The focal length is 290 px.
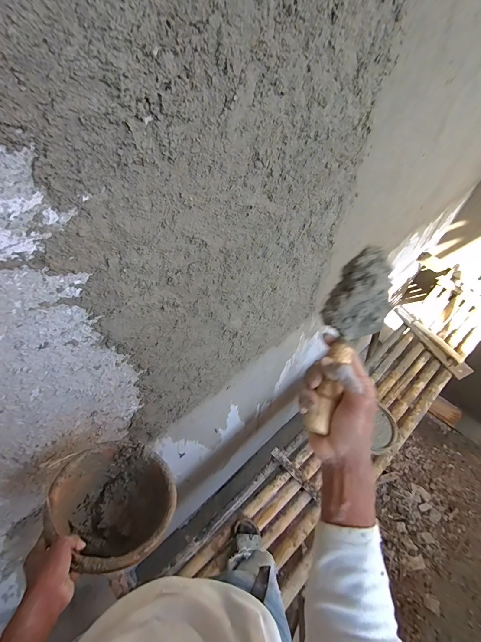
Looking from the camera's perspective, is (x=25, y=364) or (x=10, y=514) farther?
(x=10, y=514)

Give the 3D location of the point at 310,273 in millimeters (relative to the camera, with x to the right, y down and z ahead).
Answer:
(283, -192, 1183)

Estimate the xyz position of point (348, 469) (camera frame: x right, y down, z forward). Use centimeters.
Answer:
(12.8, 17.6, 34.4)

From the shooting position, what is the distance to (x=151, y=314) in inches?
26.95

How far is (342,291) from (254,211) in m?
0.37

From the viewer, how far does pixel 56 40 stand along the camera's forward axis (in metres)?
0.32

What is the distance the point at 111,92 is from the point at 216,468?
2416 mm

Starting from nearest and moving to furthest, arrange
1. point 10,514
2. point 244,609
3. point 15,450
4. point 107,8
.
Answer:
point 107,8 → point 244,609 → point 15,450 → point 10,514

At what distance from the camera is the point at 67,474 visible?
2.097 ft

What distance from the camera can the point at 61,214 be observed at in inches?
17.02

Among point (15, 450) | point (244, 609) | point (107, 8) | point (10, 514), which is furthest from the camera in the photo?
point (10, 514)

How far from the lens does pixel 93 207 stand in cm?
45.5

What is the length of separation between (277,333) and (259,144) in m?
0.89

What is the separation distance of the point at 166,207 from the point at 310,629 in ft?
2.09

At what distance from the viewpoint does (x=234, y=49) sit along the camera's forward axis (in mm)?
443

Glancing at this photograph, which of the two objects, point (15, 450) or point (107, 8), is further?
point (15, 450)

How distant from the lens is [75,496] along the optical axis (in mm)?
681

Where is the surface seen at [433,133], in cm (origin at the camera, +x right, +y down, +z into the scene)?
(77.1, -74.7, 115.9)

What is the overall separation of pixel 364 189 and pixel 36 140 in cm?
100.5

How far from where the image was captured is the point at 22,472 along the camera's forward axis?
0.76 meters

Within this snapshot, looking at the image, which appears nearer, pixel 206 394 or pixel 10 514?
pixel 10 514

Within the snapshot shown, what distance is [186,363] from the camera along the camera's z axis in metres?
0.95

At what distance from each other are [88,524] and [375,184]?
137.3 centimetres
